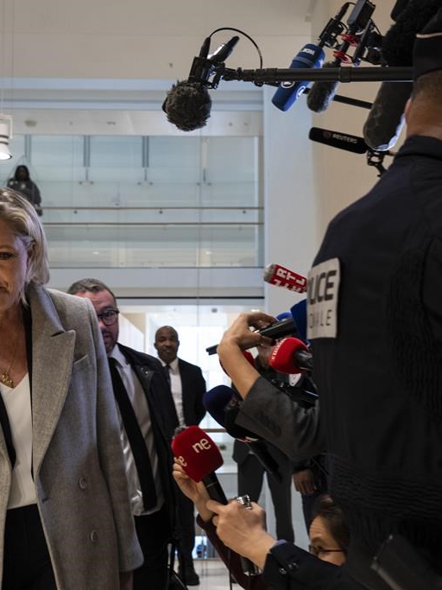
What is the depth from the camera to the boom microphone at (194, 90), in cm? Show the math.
Opposite edges: (210, 37), (176, 128)
Real span across the line of sight ≈ 26.6 cm
Span in pixels = √((210 − 176)² + (128 − 37)²) = 97 px
Focal length ≈ 920 px
Distance from the camera = focal length × real span ÷ span in pixels = 920 × 26.6 ÷ 97 = 252.3 cm
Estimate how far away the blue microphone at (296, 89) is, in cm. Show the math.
Opposite edges: (319, 45), (277, 108)
Real span across the line of sight ≈ 25.2 cm
Span in pixels = √((319 − 277)² + (108 − 45)²) = 76 px
Distance from the camera = focal length × real span ÷ span in pixels = 920 × 25.2 ÷ 76 = 305.1 cm
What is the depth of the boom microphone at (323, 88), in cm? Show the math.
Opposite edges: (339, 62), (311, 110)
Real span across the line of sight ≈ 16.8 cm
Span in pixels = √((339 − 311)² + (110 − 62)²) = 56 px
Distance from the camera = focal length × real span ÷ span in pixels = 920 × 16.8 ÷ 56 = 276.0 cm
